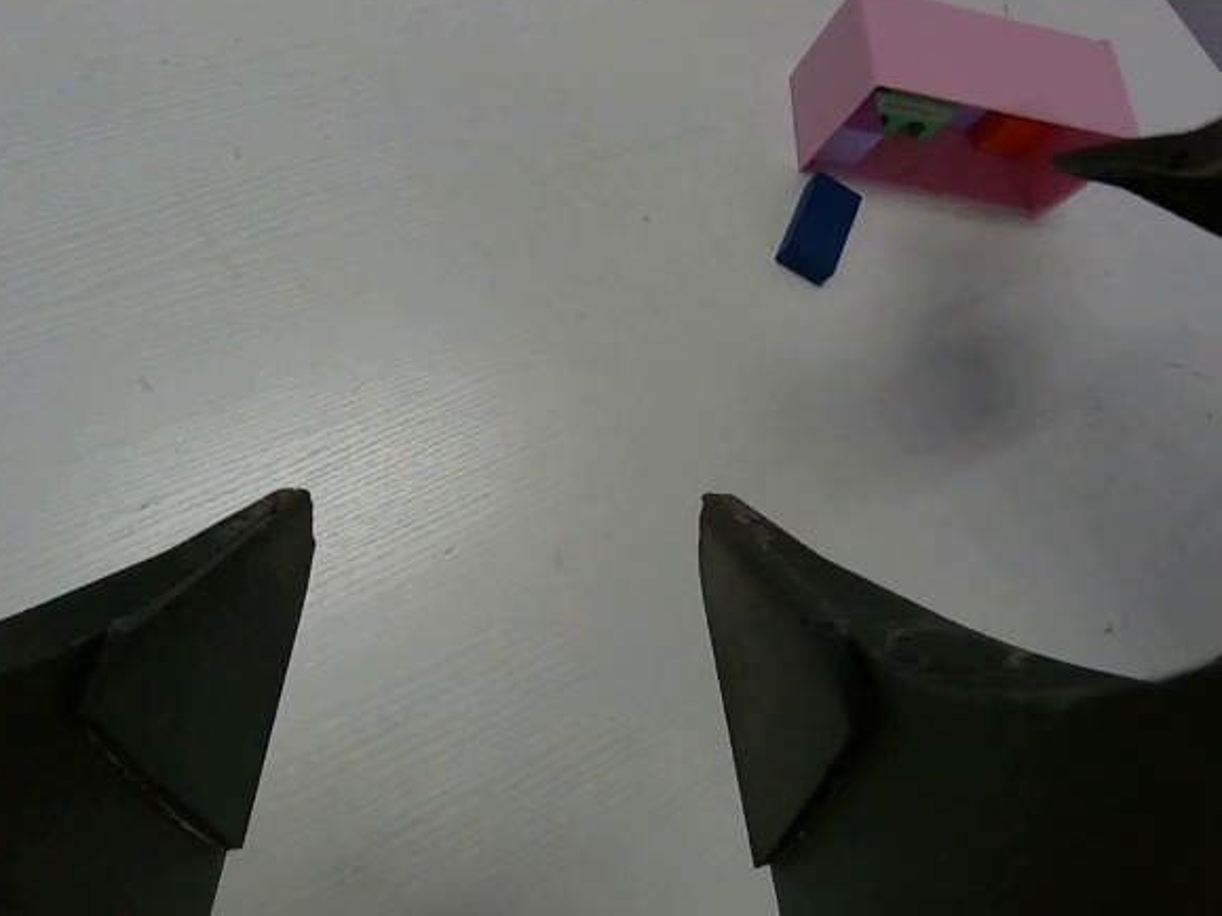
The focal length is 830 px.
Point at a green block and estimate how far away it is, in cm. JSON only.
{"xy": [906, 110], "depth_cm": 43.5}
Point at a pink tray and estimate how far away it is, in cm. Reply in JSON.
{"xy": [959, 68], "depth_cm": 43.1}
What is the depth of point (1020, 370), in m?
0.47
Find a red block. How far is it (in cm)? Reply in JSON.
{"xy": [1012, 131], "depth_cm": 47.0}
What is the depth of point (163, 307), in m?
0.36
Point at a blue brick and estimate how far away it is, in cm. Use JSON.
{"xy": [819, 229], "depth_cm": 44.9}
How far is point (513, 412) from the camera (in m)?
0.38
